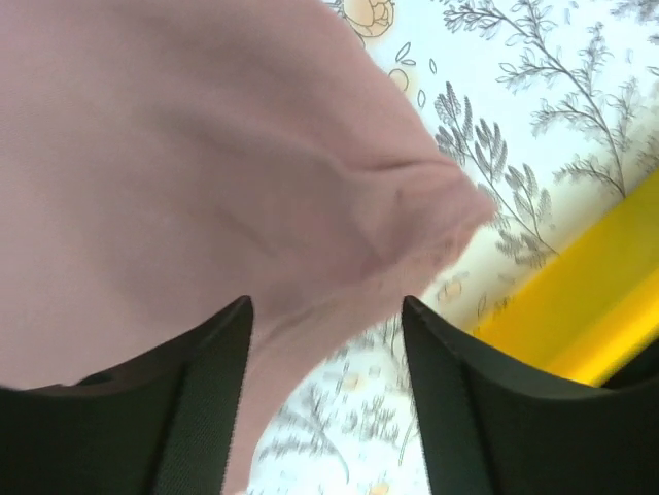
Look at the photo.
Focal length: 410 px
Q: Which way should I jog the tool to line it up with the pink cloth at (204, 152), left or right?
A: left
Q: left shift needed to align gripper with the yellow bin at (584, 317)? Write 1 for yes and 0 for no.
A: 0
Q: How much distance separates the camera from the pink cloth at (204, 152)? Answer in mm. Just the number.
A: 144
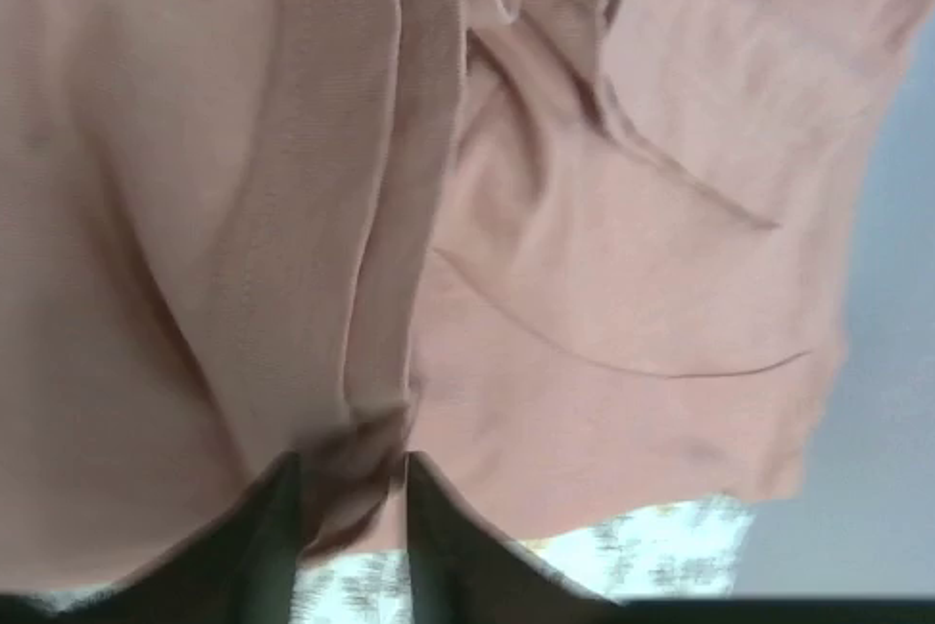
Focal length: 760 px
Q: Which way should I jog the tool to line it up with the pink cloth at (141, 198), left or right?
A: left
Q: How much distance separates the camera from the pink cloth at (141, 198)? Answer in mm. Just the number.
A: 143
